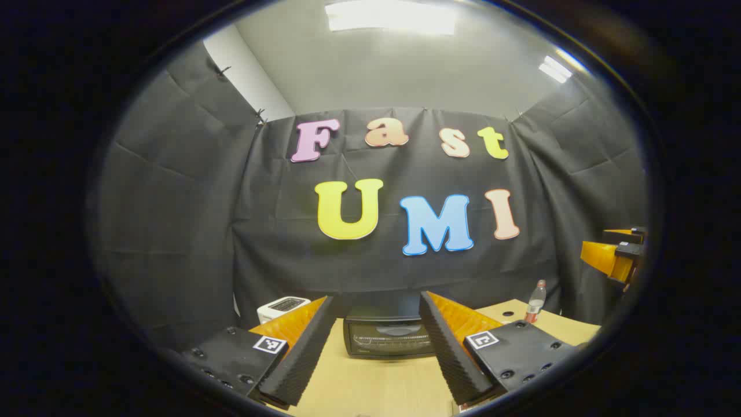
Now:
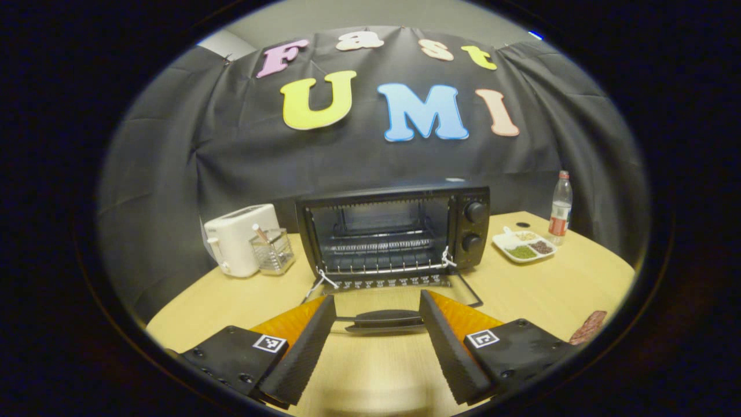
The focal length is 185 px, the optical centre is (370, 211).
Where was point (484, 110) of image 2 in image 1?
[490, 216]
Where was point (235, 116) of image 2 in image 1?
[271, 205]
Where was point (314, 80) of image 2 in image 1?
[345, 184]
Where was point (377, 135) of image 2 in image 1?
[397, 249]
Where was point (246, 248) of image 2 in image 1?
hidden
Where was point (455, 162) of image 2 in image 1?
[460, 270]
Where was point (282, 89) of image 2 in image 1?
[316, 188]
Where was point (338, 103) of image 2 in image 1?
[366, 217]
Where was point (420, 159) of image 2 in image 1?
[431, 270]
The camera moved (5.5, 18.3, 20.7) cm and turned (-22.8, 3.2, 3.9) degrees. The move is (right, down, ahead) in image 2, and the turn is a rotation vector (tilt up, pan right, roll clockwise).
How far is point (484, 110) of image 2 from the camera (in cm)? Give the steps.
In image 1: (490, 216)
Lens distortion: too large to triangulate
Depth ≈ 61.4 cm
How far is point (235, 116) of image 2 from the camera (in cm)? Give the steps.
In image 1: (271, 205)
Lens distortion: too large to triangulate
Depth ≈ 60.7 cm
